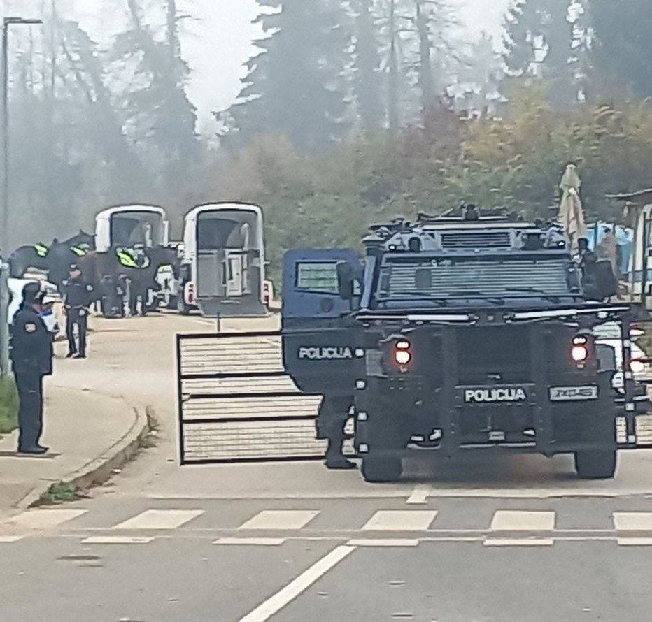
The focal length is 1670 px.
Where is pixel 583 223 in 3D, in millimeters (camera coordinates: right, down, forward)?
(5106, -1744, 33219)

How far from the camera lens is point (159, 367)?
100.0ft

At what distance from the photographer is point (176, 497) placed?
618 inches

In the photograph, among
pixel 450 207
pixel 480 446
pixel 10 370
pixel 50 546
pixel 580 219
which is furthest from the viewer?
pixel 450 207

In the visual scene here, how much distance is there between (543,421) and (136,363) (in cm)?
1744

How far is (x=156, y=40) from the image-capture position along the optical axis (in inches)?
2916

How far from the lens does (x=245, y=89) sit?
7175cm

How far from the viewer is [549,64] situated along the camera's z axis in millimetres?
71188

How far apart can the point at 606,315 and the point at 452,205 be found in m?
33.7

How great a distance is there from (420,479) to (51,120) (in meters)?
57.3

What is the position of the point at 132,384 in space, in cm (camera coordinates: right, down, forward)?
(-315, 119, 2727)

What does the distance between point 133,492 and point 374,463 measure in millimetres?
2341

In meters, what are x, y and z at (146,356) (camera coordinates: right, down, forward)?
(-3.57, 0.90, 33.31)

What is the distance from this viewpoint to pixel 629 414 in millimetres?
15680

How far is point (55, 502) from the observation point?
15.3 metres

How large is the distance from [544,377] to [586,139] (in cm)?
3181

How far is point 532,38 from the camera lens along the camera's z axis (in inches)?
2879

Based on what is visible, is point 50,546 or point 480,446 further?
point 480,446

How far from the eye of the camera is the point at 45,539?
41.9 ft

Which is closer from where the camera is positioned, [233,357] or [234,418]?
[234,418]

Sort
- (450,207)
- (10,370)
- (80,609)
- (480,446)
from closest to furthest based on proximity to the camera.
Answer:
(80,609) < (480,446) < (10,370) < (450,207)

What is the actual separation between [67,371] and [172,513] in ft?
51.6

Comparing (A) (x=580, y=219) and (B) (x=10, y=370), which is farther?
(A) (x=580, y=219)
